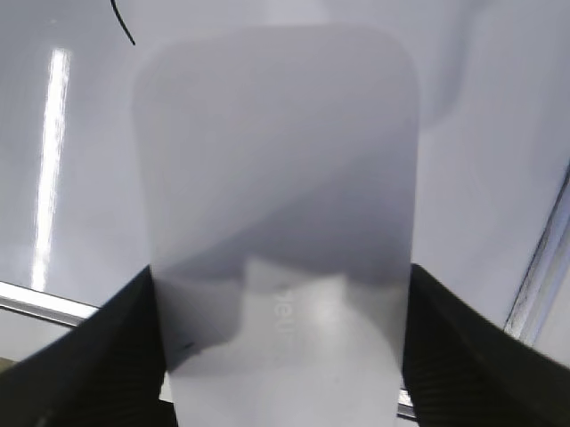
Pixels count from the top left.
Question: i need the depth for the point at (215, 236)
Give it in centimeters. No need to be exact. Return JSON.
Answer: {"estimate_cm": 10}

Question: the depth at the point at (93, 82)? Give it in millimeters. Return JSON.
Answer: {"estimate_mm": 250}

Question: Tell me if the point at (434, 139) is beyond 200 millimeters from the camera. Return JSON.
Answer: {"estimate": true}

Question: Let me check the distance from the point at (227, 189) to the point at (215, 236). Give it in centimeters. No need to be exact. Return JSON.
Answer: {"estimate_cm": 1}

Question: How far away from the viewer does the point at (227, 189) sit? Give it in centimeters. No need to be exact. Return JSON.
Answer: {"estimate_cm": 10}

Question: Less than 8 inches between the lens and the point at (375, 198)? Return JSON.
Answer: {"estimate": true}

